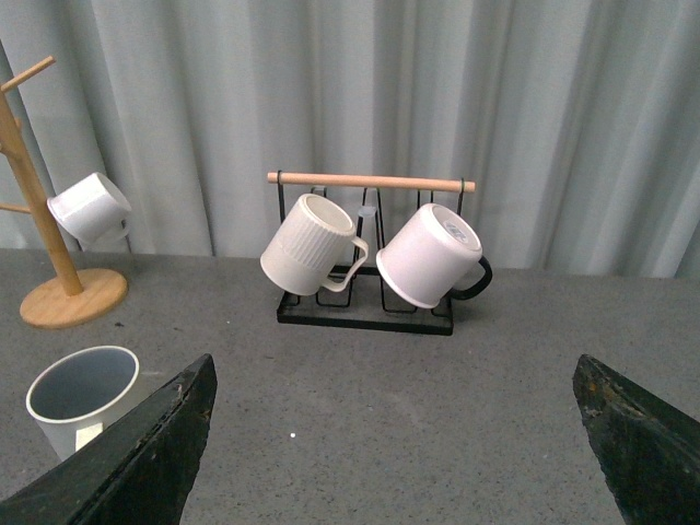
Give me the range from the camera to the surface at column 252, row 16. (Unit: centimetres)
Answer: 52.0 cm.
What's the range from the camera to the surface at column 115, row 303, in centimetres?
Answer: 59.4 cm.
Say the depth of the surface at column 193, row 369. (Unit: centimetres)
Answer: 8.9 cm.
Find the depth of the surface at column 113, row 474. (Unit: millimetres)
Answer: 63 mm.
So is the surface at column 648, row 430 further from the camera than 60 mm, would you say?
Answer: Yes.
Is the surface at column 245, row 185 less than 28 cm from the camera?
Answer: No.
